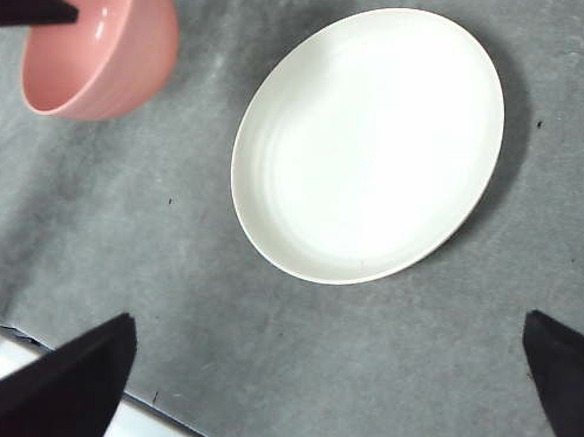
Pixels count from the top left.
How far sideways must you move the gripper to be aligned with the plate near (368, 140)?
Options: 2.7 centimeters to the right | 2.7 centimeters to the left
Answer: 2.7 centimeters to the right
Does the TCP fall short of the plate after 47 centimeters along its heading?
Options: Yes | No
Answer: No
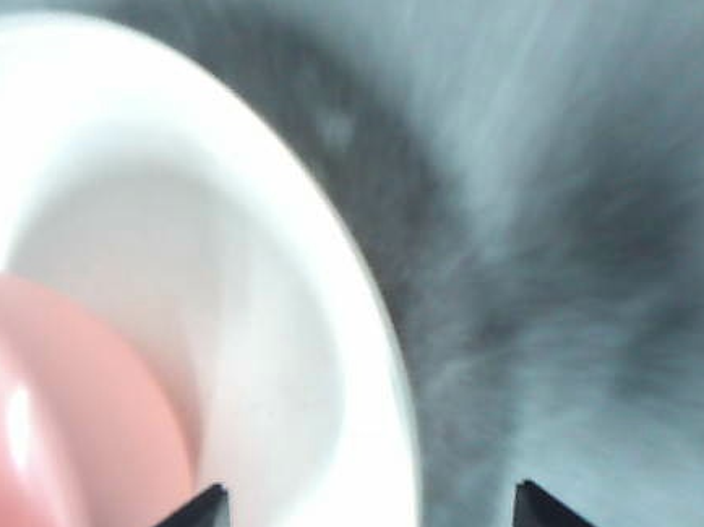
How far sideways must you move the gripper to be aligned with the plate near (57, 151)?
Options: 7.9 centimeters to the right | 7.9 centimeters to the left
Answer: 7.9 centimeters to the left
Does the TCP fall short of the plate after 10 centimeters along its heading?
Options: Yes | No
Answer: No
